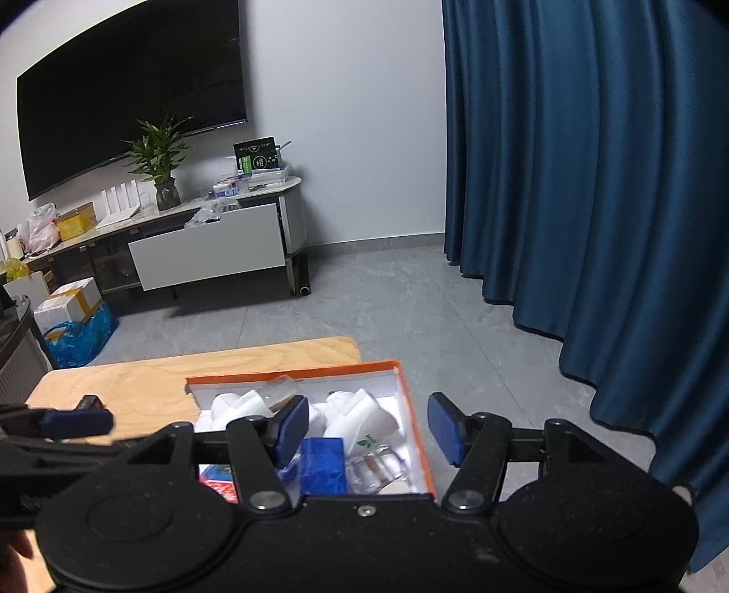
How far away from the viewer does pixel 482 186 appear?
50.23 inches

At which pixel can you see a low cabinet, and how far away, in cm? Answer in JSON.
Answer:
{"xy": [205, 246], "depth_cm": 117.4}

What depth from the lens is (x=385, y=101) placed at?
1.414m

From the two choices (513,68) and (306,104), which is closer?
(513,68)

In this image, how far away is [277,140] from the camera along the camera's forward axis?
143.4 centimetres

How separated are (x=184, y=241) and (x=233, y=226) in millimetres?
212

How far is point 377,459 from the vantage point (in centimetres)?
27.8

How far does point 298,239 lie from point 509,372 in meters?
0.987

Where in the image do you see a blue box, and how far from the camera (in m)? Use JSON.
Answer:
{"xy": [321, 465], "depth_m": 0.230}

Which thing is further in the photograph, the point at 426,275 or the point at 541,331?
the point at 426,275

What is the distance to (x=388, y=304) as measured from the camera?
1352 millimetres

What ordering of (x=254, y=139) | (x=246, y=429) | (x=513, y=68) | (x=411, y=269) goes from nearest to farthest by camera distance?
(x=246, y=429)
(x=513, y=68)
(x=254, y=139)
(x=411, y=269)

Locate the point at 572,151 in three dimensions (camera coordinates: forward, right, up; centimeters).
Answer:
(79.2, 61.1, 50.3)

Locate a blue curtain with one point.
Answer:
(592, 205)

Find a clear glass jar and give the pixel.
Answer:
(377,467)

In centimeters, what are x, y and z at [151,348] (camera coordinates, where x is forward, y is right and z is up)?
(116.2, -87.9, -11.7)

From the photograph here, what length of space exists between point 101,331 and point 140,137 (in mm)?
917

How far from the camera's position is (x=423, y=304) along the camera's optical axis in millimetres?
1328

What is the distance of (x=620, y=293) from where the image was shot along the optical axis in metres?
0.717

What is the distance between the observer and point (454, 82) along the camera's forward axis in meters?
1.180

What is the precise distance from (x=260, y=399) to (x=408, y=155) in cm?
160.0
